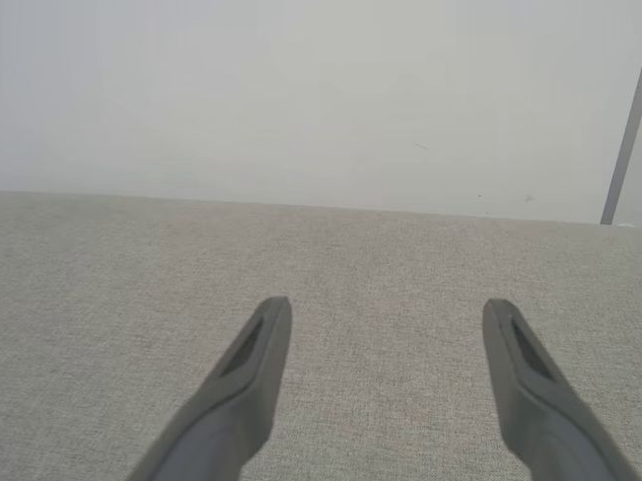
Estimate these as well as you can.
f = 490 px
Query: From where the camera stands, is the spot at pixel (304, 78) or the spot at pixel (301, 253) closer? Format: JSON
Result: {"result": "spot at pixel (301, 253)"}
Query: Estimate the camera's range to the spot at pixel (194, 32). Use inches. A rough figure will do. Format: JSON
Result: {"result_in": 24}
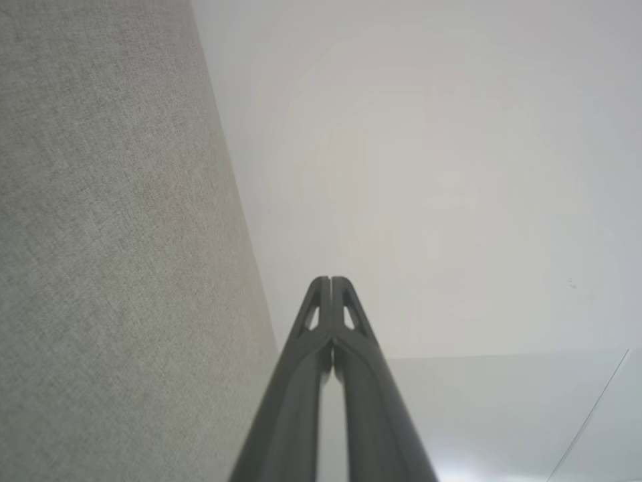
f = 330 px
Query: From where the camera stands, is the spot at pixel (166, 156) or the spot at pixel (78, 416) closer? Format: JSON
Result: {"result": "spot at pixel (78, 416)"}
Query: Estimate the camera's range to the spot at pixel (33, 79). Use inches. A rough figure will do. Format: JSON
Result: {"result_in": 6}
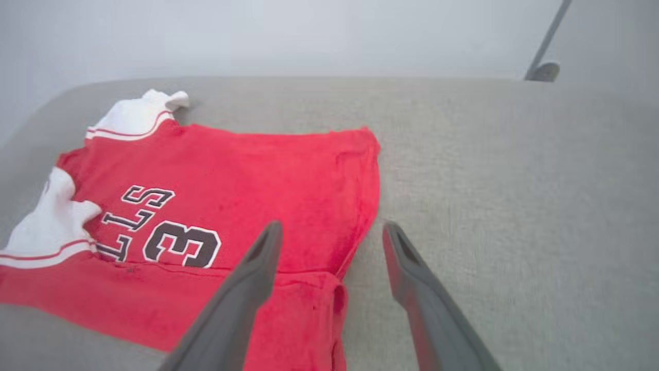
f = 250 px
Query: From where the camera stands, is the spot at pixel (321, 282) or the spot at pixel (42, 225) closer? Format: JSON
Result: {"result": "spot at pixel (321, 282)"}
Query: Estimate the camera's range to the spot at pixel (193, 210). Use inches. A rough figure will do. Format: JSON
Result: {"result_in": 10}
